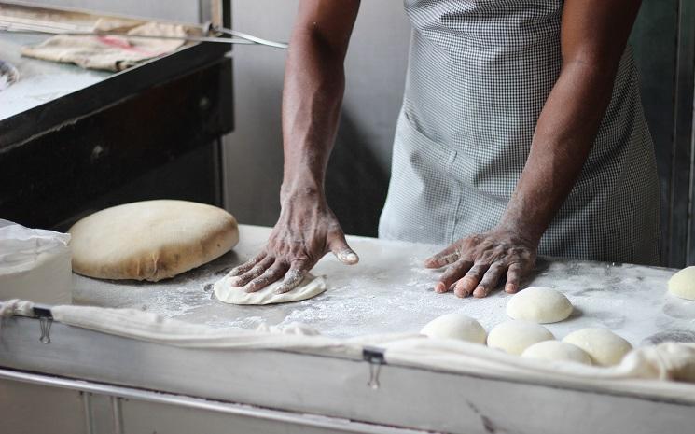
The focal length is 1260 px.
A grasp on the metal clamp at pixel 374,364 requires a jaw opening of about 3 cm.
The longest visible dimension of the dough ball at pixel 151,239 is 29 cm.
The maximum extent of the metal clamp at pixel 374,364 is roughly 6 cm.
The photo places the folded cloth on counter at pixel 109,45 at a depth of 294 cm.
